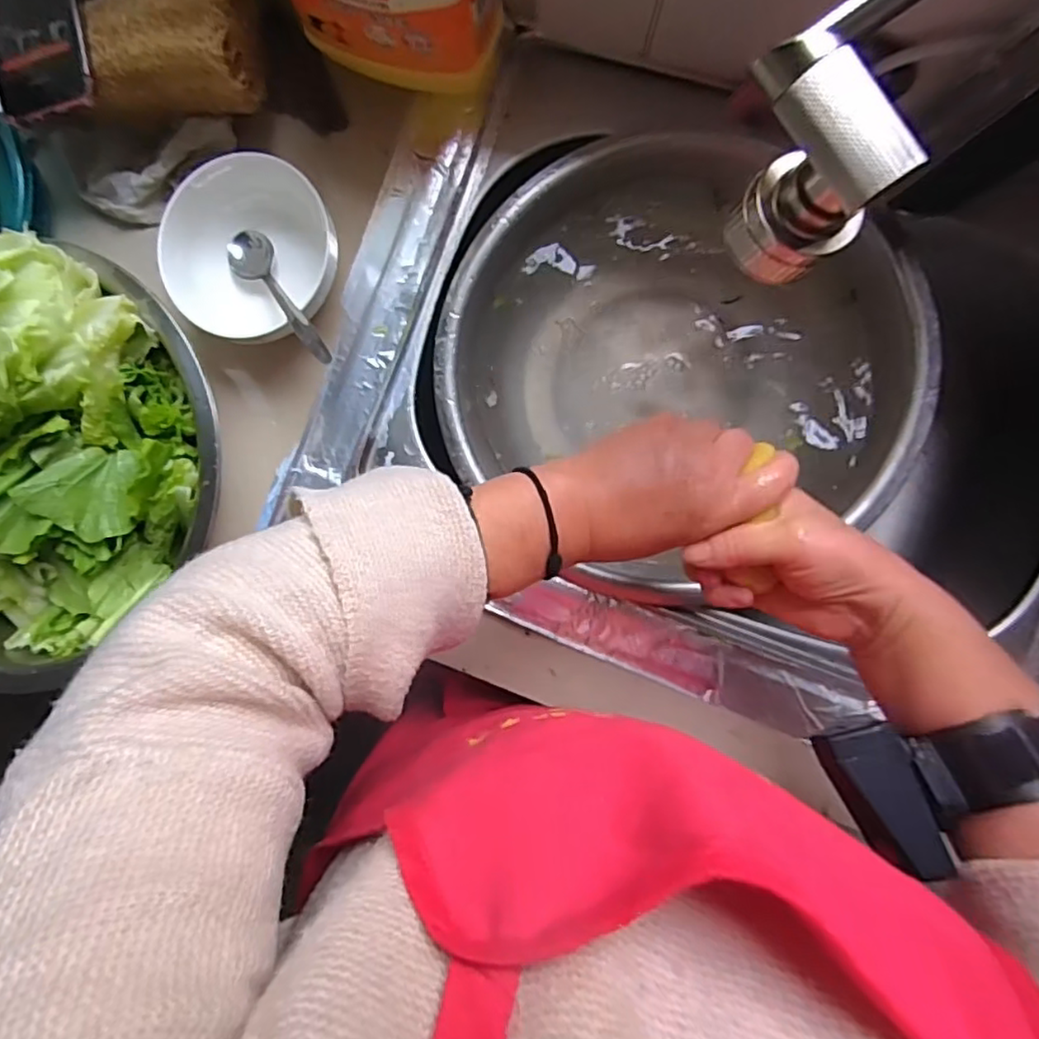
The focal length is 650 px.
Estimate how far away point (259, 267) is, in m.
0.462
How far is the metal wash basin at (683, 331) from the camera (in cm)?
51.0
